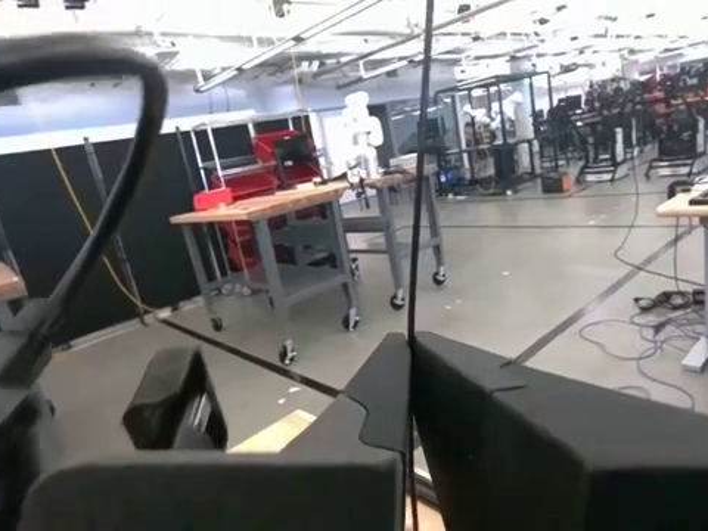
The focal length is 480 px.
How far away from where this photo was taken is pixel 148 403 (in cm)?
16.1

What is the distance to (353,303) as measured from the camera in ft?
11.390

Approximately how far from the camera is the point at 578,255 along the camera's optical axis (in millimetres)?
3866

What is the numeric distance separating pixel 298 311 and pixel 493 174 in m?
3.409

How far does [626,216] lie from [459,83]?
8.205ft

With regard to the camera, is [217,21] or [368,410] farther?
[217,21]

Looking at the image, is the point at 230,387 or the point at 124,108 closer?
the point at 230,387

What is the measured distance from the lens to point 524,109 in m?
5.722

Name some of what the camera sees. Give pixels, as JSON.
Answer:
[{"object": "thin black strand", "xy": [416, 221]}]

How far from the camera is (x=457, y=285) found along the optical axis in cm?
379.7

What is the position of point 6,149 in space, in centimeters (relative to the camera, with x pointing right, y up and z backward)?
(-274.2, 91.4, -377.1)

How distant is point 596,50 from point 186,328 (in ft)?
17.185

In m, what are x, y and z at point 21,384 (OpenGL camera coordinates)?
(-0.088, -0.031, -0.125)

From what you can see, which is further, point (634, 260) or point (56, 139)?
point (56, 139)

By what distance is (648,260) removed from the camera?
3.489 meters

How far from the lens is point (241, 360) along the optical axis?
10.584 feet

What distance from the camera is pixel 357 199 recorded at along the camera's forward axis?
12.221 ft

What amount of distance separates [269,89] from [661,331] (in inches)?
177.02
